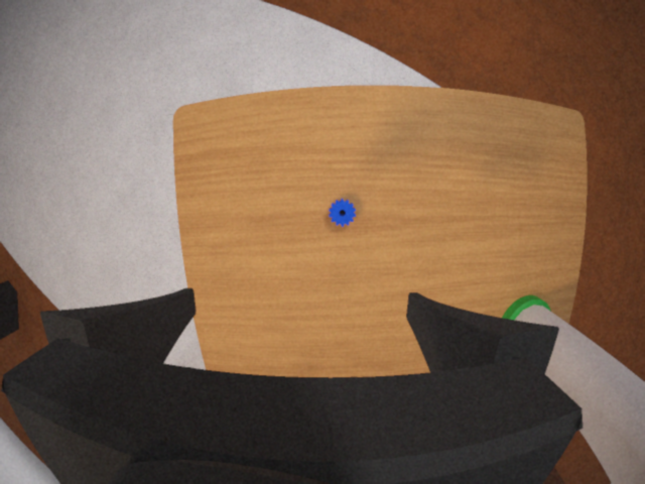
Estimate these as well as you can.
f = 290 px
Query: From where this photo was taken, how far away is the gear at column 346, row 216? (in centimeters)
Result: around 31.9 centimeters
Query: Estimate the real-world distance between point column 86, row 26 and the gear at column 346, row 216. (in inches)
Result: around 22.1 inches
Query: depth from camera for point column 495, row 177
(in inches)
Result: around 12.6 inches
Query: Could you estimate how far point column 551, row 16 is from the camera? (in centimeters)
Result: around 72.7 centimeters
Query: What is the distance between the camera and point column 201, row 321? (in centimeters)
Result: around 37.8 centimeters
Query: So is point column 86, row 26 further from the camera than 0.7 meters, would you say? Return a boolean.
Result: false
